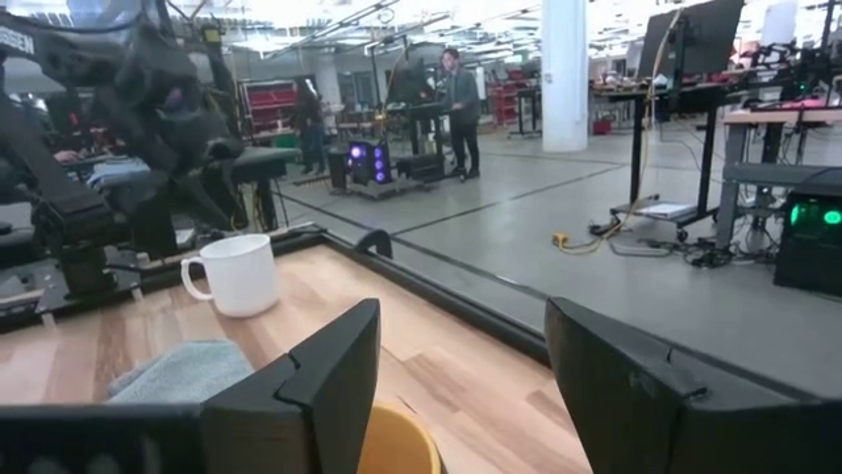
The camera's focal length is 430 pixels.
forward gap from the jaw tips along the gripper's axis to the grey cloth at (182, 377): 22.1 centimeters
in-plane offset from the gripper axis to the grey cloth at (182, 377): left 22.9 centimeters, down 19.8 centimeters
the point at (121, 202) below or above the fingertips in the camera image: above
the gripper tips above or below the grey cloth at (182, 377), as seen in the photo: above
